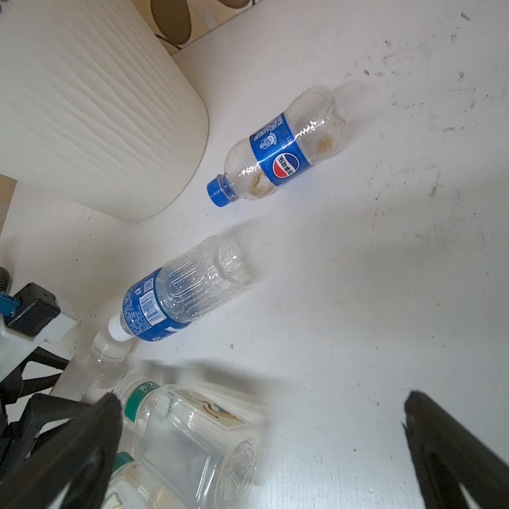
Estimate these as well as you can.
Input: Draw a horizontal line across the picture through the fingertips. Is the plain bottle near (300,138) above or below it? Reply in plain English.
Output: The plain bottle near (300,138) appears above the fingertips in the picture.
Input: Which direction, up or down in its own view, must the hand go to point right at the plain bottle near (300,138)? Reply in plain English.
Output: The gripper should go up.
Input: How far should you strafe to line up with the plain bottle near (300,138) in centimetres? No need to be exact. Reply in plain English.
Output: Best guess: 4 cm to the right.
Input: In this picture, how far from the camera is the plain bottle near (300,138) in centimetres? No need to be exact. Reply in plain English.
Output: It's roughly 26 cm from the lens.
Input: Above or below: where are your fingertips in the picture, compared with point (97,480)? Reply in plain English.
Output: In the picture, the fingertips are above point (97,480).
